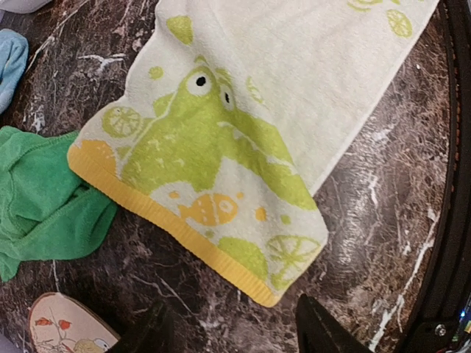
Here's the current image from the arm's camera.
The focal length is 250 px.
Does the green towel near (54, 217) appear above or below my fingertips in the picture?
above

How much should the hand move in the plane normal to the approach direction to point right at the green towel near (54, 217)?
6.8 in left, then 1.2 in down

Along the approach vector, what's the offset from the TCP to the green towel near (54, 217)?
4.2 in

